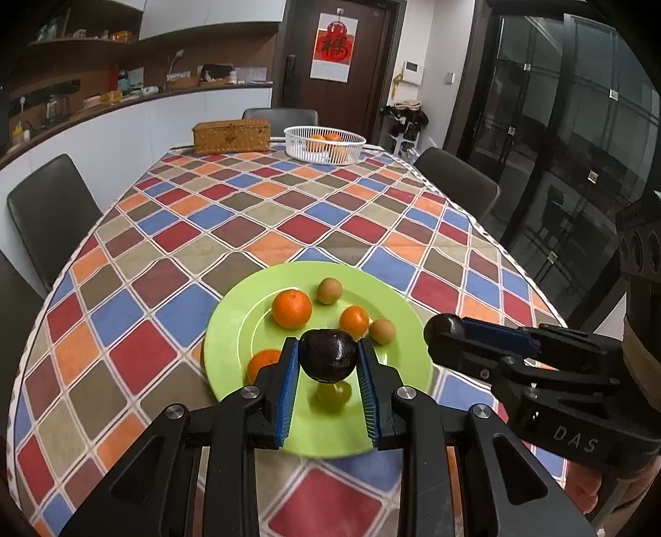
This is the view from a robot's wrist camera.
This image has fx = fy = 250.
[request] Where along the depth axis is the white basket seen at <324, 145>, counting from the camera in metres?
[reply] Roughly 0.664 m
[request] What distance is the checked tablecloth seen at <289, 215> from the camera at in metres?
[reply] Roughly 0.436 m
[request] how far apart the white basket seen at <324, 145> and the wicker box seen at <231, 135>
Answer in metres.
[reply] Roughly 0.301 m
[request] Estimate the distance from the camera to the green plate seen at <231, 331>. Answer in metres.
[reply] Roughly 0.231 m
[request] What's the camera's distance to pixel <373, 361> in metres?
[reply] Roughly 0.104 m
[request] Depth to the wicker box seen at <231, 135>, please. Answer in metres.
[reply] Roughly 0.667 m
